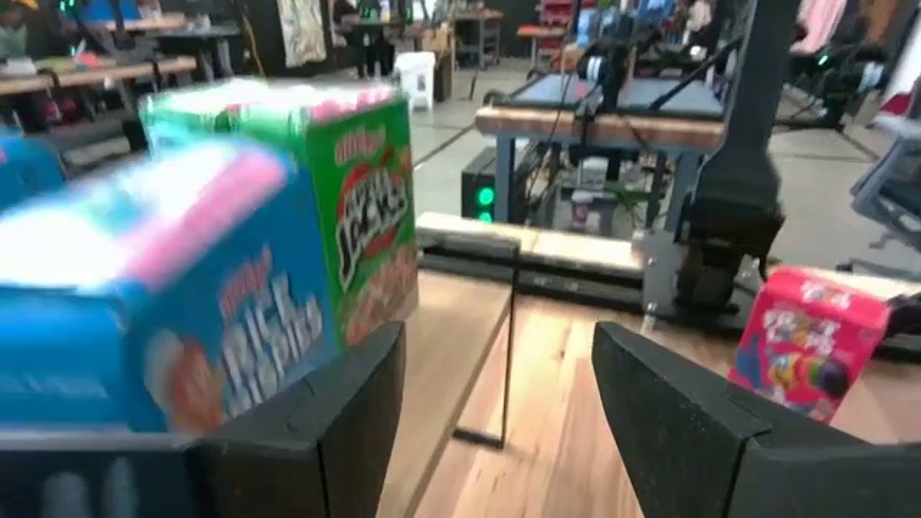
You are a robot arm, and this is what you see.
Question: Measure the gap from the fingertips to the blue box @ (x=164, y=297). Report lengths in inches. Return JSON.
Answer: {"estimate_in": 3.2}

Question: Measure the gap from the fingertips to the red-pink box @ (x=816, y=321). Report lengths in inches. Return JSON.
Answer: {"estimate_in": 12.8}

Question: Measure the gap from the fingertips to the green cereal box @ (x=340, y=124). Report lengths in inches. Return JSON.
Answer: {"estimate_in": 4.8}

